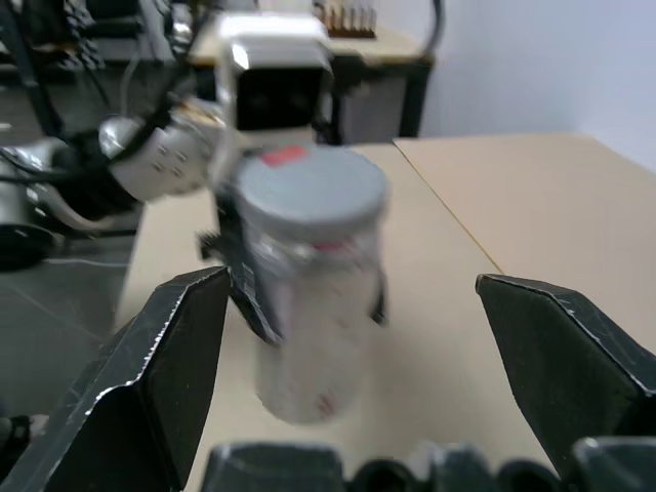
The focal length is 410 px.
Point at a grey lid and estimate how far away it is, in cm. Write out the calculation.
Location: (299, 194)
Edges: (237, 194), (386, 194)
Size in the image = 386 - 237 = 149 px
Real size ≈ 4.9 cm
Depth = focal length * real size / size in the image = 410 * 4.9 / 149 = 13.5 cm
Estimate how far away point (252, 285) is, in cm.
14.9
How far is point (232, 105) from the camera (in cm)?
17.7
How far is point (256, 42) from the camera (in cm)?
16.6
